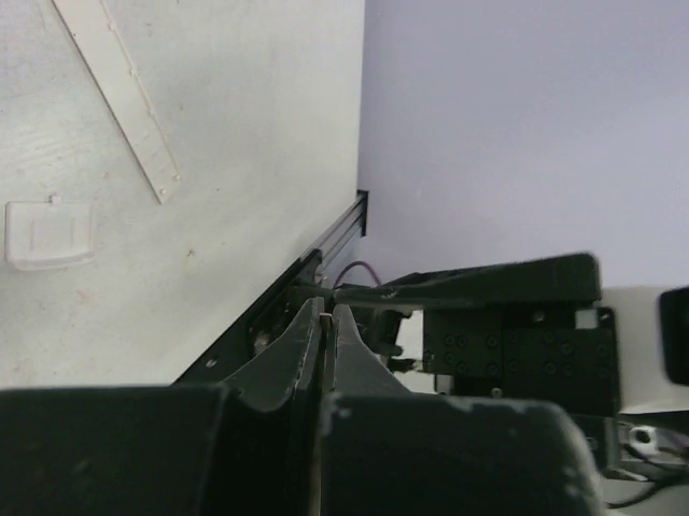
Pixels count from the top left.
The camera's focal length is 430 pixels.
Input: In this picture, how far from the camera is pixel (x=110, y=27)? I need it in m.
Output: 0.239 m
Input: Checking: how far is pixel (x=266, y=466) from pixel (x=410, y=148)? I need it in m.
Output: 0.704 m
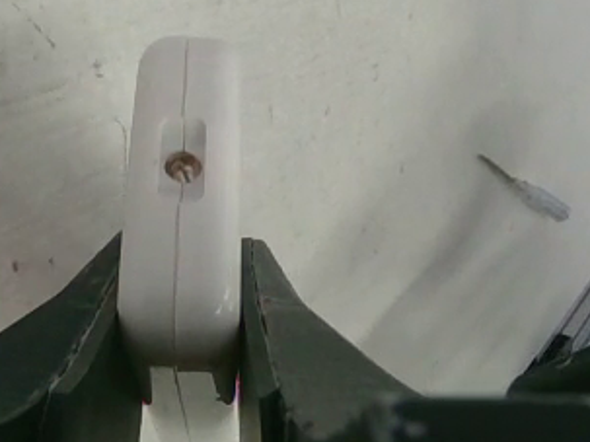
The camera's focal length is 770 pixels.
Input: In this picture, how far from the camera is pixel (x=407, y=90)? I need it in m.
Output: 0.346 m
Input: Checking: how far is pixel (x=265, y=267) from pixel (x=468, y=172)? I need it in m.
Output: 0.309 m
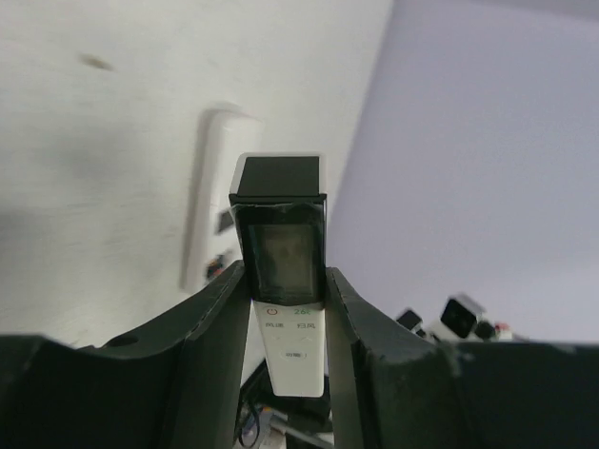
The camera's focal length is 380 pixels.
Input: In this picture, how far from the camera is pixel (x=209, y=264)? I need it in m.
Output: 0.275 m
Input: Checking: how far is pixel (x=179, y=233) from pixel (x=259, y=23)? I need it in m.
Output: 0.165 m
